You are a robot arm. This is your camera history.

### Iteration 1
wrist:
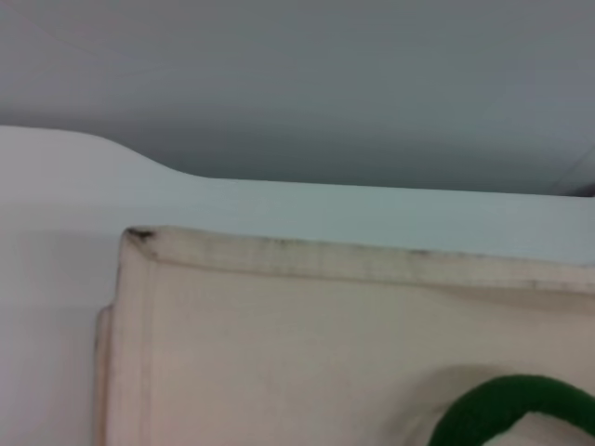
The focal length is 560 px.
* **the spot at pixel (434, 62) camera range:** 29.6 cm
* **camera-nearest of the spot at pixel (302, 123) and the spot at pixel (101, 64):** the spot at pixel (101, 64)
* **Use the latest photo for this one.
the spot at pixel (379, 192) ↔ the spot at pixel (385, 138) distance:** 3.7 cm

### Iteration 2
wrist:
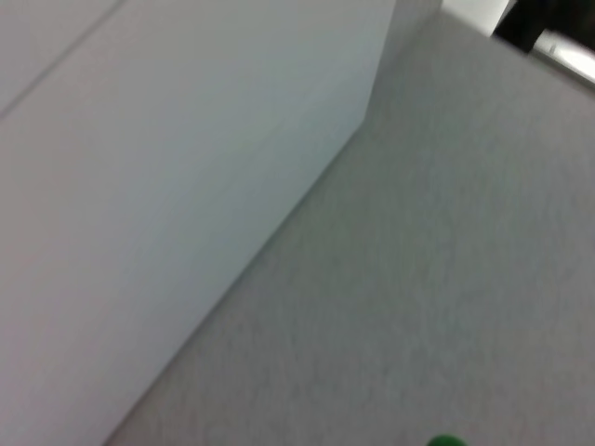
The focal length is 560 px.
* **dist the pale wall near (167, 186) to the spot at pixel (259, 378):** 40.2 cm
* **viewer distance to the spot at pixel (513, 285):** 88.9 cm
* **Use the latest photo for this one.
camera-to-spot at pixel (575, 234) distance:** 93.0 cm
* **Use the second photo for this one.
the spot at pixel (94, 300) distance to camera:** 51.4 cm
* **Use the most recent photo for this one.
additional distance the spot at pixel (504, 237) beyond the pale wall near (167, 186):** 41.1 cm
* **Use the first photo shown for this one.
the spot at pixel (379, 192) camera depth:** 32.4 cm
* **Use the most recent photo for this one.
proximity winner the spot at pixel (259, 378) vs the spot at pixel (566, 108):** the spot at pixel (259, 378)
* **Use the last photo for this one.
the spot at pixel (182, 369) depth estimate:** 81.7 cm
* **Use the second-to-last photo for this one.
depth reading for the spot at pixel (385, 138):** 33.9 cm
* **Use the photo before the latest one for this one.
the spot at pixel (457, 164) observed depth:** 36.2 cm
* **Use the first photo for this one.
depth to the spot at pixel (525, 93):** 32.0 cm
